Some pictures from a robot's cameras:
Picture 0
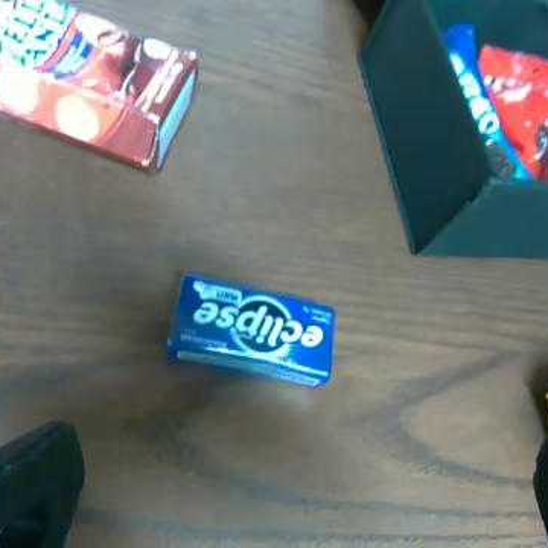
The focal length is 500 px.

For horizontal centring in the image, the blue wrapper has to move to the left.
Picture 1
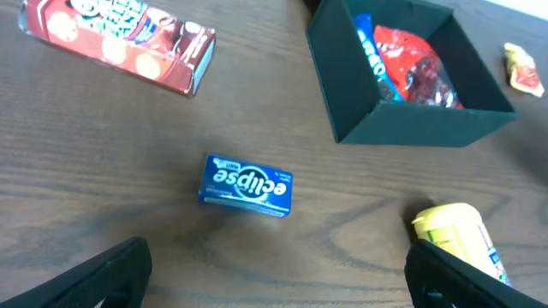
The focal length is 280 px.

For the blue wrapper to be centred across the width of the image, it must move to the left.
